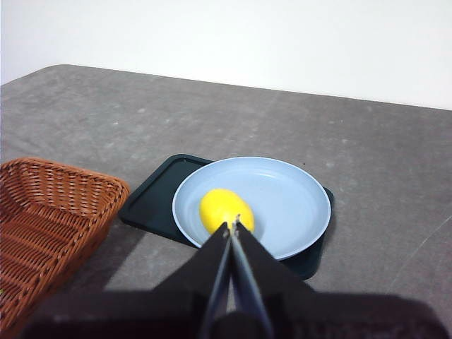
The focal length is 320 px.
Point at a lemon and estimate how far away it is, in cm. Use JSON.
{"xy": [220, 207], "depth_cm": 35.9}
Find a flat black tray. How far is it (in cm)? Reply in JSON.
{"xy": [152, 198], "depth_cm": 45.8}
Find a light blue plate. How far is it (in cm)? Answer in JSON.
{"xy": [296, 191], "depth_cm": 44.5}
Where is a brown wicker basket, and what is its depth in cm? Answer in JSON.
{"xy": [42, 212], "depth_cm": 43.5}
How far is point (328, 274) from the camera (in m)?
0.354
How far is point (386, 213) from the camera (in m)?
0.429
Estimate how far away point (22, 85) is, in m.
0.842
